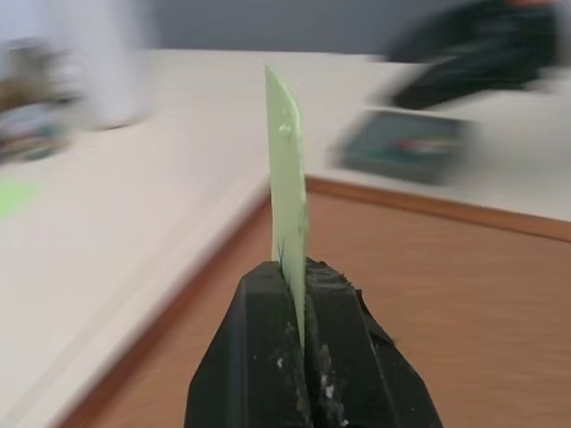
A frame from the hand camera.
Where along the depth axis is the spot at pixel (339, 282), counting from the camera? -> Around 78 mm
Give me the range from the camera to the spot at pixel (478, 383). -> Around 223 mm
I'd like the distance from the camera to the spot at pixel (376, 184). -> Around 393 mm
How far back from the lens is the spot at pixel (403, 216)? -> Around 335 mm
